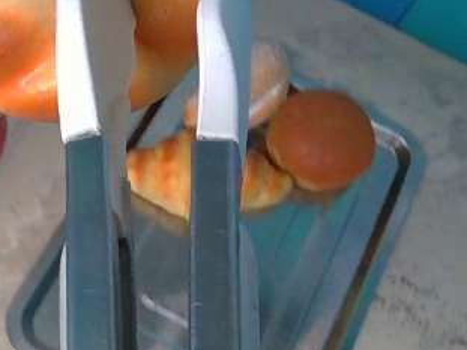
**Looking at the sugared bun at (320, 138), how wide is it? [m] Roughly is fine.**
Around 0.09 meters across.

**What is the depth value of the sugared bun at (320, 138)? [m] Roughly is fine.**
The depth is 0.50 meters.

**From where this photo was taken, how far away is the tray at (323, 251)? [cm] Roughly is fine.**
That's 51 centimeters.

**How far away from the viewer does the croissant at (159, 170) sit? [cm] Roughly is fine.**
About 48 centimeters from the camera.

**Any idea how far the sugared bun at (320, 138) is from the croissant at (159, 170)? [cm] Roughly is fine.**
About 14 centimeters.

